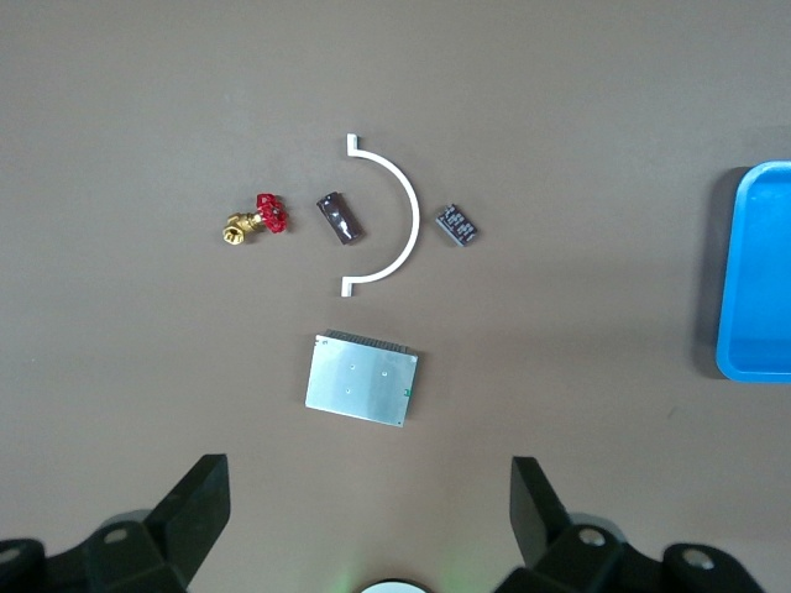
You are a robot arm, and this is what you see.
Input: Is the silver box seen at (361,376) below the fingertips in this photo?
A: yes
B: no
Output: B
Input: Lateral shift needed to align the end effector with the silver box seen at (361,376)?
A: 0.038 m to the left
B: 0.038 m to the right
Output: A
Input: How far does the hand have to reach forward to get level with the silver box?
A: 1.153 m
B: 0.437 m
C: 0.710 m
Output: B
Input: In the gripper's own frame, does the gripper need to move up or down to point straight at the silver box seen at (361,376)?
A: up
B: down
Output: B
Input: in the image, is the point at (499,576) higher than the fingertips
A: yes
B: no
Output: B
